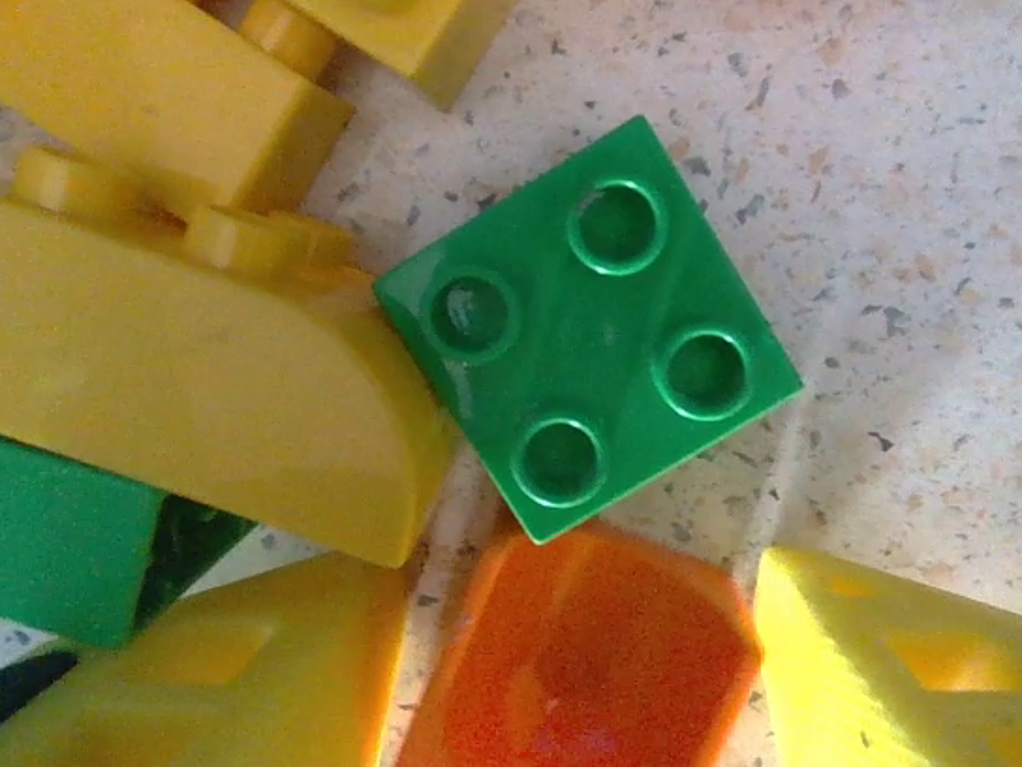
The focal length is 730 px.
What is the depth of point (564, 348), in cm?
7.0
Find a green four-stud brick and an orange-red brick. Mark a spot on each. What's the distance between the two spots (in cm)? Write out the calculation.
Green four-stud brick: at (588, 358), depth: about 7.0 cm
Orange-red brick: at (598, 655), depth: about 8.0 cm
Gap in the image plane: about 3.3 cm
Depth gap = 8.0 - 7.0 = 1.0 cm
Straight-line distance = sqrt(gap in the image plane^2 + depth gap^2) = sqrt(3.3^2 + 1.0^2) = 3.4 cm
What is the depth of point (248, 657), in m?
0.07
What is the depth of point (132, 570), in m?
0.06
